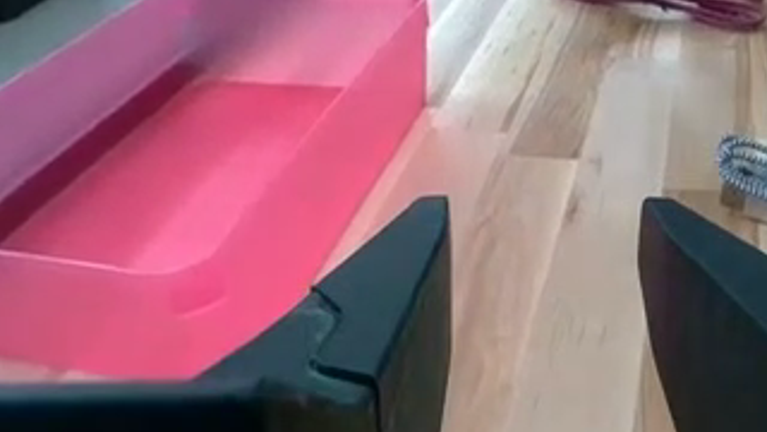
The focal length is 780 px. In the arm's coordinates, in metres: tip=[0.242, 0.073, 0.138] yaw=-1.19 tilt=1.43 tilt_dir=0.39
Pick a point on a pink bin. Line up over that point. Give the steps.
Pink bin: pixel (154, 183)
Going straight down, the gripper lands: below the image
Error right in the image ≈ -0.206 m
Error up in the image ≈ 0.254 m
Image right, in the arm's axes = (cos(yaw), sin(yaw)) = (cos(-1.19), sin(-1.19)) = (0.372, -0.928)
Image up, in the arm's axes = (-sin(yaw), cos(yaw)) = (0.928, 0.372)
Move = error right × image right + error up × image up = -0.206 × (0.372, -0.928) + 0.254 × (0.928, 0.372) = (0.159, 0.286) m
New position = tip + move = (0.242, 0.073) + (0.159, 0.286) = (0.401, 0.359) m
Distance to move = √(0.159² + 0.286²) = 0.327 m
Lined up already (within 0.02 m)? 0.327 ≥ 0.02, so no
